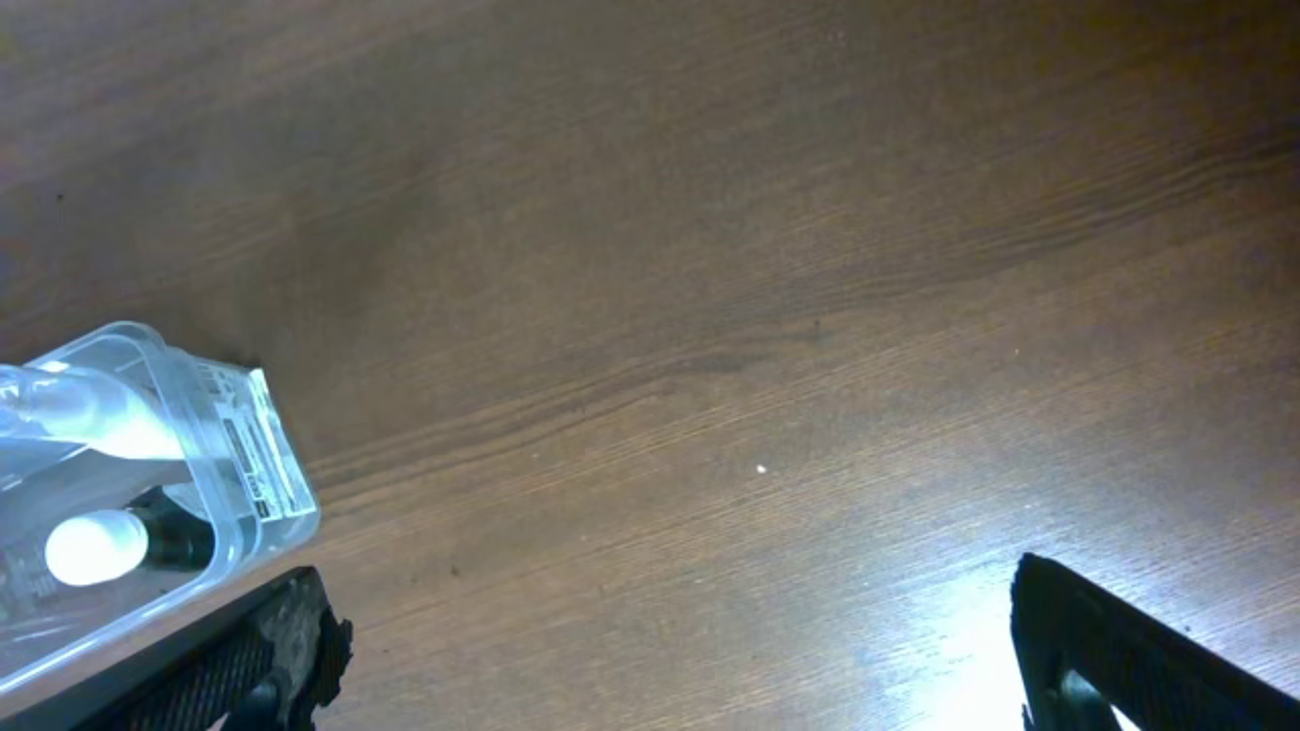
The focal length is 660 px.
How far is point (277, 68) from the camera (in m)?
0.43
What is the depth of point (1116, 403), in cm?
37.9
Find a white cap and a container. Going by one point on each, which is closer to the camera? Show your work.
White cap: at (96, 545), depth ≈ 28.1 cm
Container: at (66, 480), depth ≈ 40.4 cm
Compare the depths: 28.1 < 40.4
Closer: white cap
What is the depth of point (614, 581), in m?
0.38
